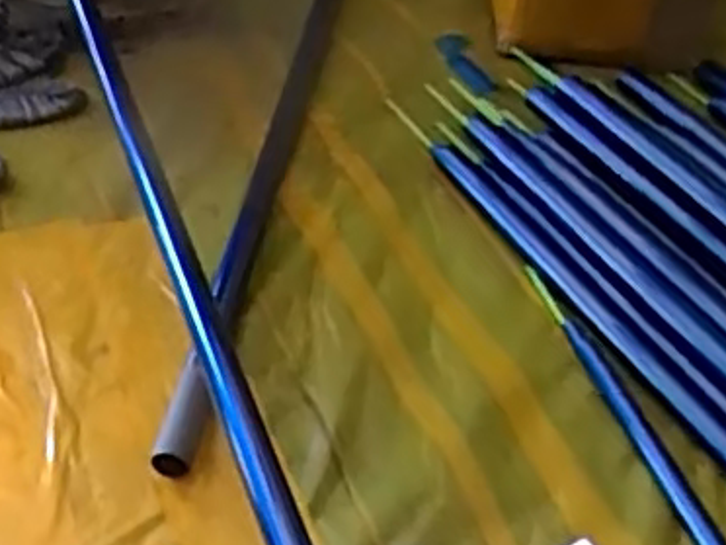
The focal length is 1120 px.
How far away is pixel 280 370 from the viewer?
0.452m

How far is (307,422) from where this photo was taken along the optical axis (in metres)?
0.440

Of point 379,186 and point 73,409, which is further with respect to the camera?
point 379,186

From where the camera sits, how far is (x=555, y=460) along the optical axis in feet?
1.441

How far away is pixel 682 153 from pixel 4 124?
336 millimetres

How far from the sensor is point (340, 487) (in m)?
0.421

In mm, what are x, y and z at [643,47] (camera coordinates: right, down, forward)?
(156, -126, 637)

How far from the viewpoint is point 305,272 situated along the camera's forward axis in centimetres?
49.8

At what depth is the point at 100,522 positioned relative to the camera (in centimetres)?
39.9

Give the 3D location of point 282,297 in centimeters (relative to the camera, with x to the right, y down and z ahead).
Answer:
(-3.5, 1.1, 48.6)

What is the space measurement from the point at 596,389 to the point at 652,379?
0.023 meters

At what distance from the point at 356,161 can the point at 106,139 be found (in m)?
0.125

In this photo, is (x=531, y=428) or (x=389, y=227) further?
(x=389, y=227)

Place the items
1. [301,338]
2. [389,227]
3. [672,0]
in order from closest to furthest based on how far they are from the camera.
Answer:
[301,338] < [389,227] < [672,0]

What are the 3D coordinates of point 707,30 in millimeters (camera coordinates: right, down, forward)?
(191, -135, 637)

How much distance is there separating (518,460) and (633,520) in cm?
4.6

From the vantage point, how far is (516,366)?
0.469 meters

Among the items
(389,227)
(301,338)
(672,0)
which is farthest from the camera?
(672,0)

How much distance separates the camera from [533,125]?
1.835ft

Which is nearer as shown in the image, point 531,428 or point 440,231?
point 531,428

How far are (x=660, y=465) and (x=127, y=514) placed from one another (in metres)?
0.204

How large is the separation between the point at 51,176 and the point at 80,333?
101 mm

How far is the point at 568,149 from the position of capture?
0.540 meters
